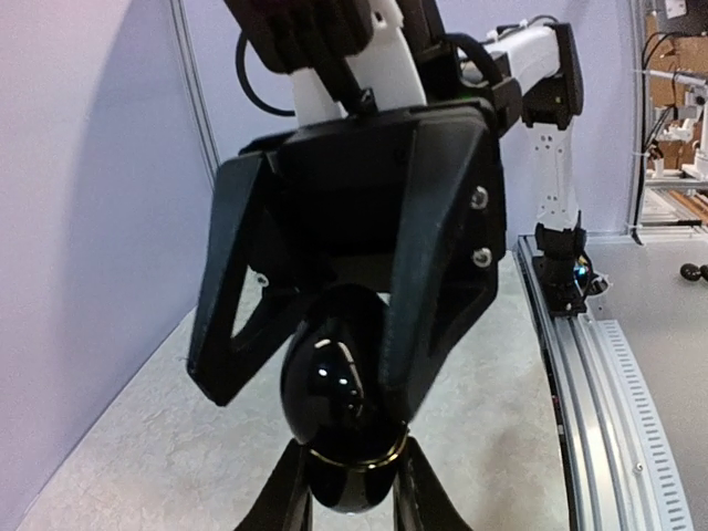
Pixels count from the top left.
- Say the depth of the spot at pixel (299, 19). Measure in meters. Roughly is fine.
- I'd say 0.10 meters.
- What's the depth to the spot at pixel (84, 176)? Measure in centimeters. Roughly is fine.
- Close to 55 centimeters.
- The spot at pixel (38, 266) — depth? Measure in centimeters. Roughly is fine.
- Around 45 centimeters.
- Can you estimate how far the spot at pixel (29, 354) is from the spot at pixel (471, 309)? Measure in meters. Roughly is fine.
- It comes to 0.63 meters.
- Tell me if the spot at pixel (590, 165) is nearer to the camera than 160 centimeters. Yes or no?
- Yes
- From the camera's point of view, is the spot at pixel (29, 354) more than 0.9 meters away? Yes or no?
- No
